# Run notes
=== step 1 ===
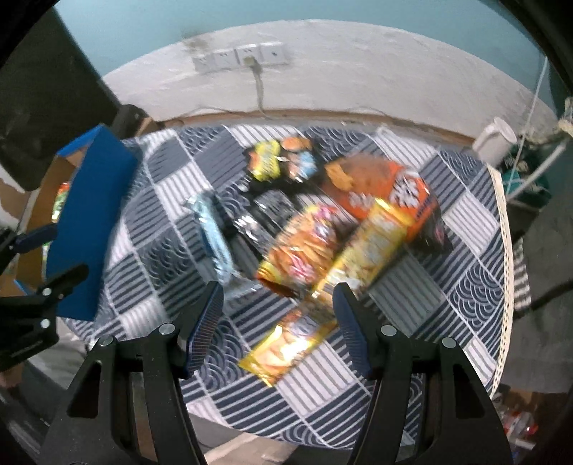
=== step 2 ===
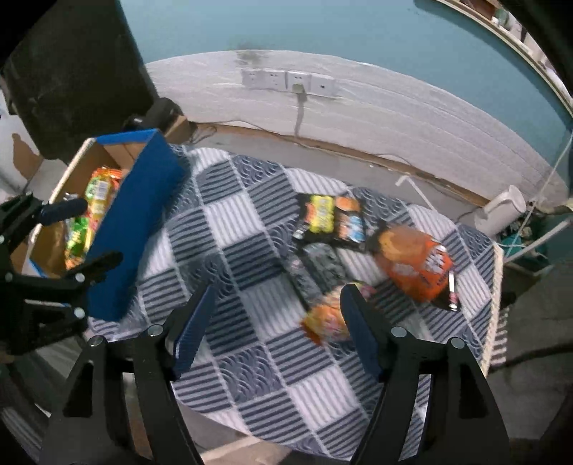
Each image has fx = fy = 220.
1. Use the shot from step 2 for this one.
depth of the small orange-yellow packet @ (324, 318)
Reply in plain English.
Maybe 21.6 centimeters.
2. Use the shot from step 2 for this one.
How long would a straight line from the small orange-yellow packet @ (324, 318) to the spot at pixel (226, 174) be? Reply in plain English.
About 27.3 centimeters, straight-line.
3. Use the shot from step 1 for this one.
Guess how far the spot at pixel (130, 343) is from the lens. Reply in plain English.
Close to 6.5 centimeters.
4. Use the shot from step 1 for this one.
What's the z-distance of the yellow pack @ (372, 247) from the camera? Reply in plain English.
18.4 centimeters from the camera.
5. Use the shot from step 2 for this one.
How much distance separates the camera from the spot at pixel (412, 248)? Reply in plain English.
Its depth is about 23.2 centimeters.
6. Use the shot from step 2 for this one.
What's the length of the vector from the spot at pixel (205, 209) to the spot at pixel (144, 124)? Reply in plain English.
I get 75.0 centimeters.
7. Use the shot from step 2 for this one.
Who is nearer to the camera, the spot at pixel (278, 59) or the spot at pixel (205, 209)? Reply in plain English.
The spot at pixel (205, 209) sits closer.
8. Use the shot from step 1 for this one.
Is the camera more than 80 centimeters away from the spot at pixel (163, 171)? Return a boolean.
False
